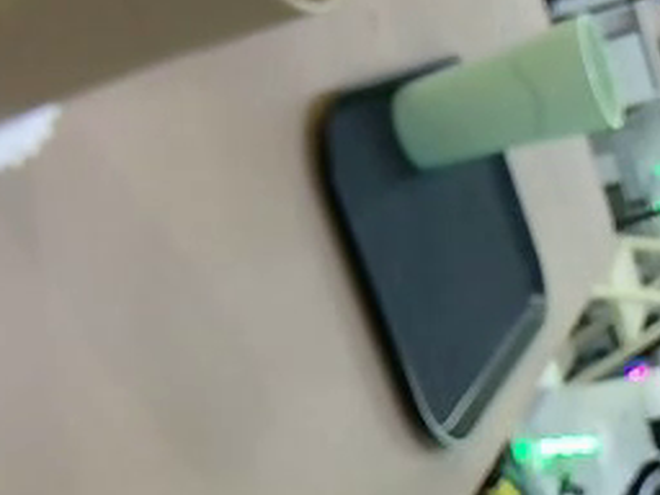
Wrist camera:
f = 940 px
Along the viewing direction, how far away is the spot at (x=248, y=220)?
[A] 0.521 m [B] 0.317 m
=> [A] 0.521 m
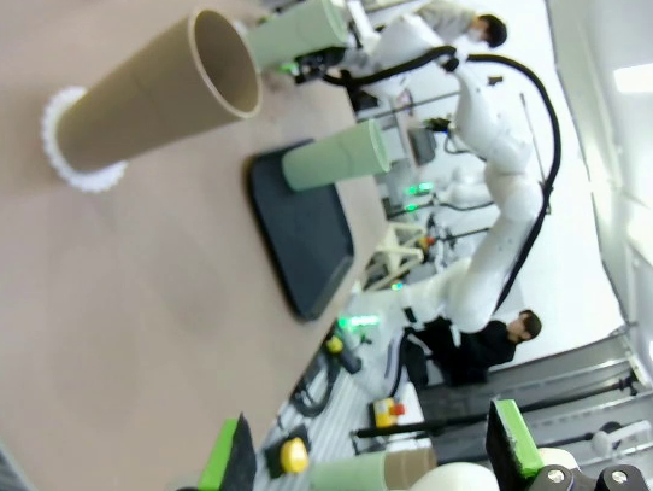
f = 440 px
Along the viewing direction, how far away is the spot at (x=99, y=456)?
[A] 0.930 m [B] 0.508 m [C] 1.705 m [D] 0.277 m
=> [D] 0.277 m
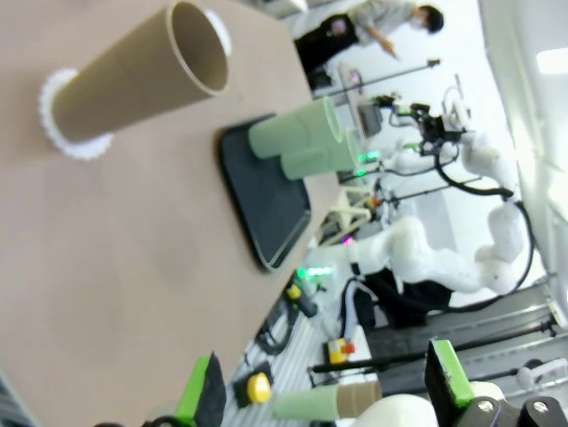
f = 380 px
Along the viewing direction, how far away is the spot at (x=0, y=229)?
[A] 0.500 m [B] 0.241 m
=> [B] 0.241 m
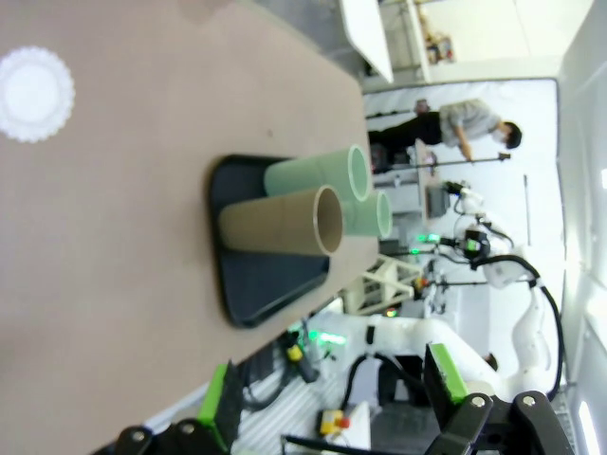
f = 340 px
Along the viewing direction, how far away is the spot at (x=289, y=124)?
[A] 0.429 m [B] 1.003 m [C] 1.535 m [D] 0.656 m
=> [D] 0.656 m
